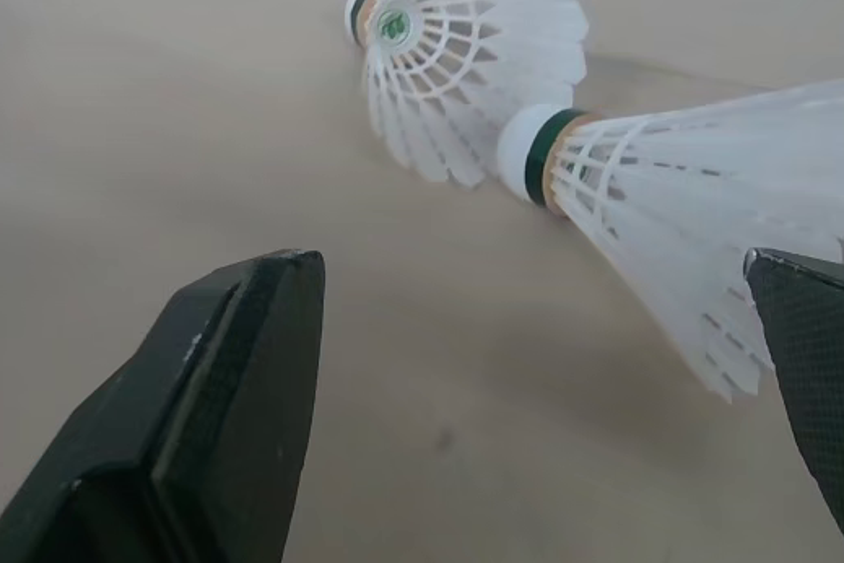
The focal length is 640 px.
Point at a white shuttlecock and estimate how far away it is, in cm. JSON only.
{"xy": [675, 192], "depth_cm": 11.8}
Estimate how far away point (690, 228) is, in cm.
11.5
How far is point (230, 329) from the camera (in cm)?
6.8
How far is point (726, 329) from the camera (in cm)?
10.7
